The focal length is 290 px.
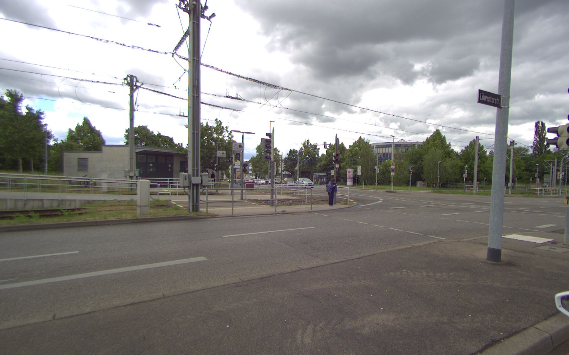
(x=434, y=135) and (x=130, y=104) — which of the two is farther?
(x=434, y=135)

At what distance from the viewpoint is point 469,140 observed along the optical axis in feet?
220

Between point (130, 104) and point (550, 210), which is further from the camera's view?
point (130, 104)

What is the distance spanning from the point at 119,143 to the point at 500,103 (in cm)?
2917

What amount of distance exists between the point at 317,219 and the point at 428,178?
5301cm

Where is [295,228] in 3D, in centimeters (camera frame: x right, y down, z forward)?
(23, 134, 829)

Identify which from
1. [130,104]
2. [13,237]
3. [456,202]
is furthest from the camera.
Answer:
[130,104]

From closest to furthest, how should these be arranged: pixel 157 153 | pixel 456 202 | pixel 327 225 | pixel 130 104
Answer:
pixel 327 225, pixel 456 202, pixel 130 104, pixel 157 153

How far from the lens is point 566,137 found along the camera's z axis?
269 inches

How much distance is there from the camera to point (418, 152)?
6453cm

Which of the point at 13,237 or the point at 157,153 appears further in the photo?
the point at 157,153

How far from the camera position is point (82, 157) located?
28.3 m

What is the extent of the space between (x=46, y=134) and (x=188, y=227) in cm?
3129

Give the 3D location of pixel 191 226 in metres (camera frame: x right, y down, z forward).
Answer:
(-2.75, 1.29, 8.45)

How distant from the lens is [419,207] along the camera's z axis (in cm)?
1534

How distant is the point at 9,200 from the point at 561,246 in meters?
19.2

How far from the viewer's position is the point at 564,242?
7.01 metres

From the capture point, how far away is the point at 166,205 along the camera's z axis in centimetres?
1416

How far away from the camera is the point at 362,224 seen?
9.20 meters

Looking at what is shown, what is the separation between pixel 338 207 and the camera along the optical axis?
13.8m

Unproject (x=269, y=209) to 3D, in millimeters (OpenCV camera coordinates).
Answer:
(-740, 1233, 12343)

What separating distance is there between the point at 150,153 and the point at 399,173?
140ft

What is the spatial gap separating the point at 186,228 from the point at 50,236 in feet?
9.89
